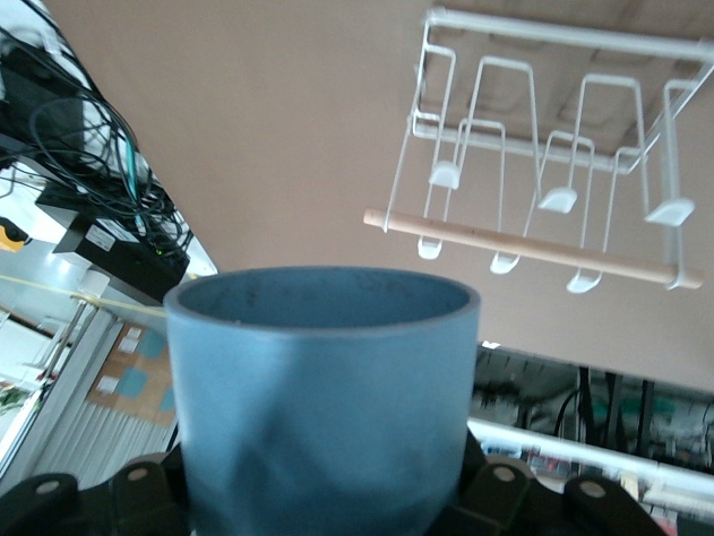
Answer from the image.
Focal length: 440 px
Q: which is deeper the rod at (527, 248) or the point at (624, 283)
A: the point at (624, 283)
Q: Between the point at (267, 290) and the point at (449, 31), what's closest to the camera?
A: the point at (267, 290)
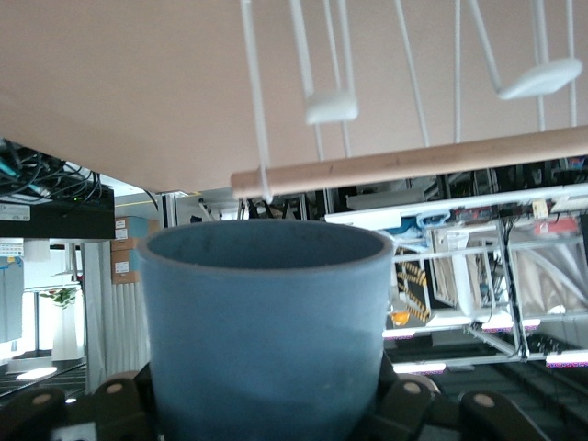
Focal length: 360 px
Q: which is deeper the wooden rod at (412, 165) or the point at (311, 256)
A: the wooden rod at (412, 165)
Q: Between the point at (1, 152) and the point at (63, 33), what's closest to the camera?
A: the point at (63, 33)
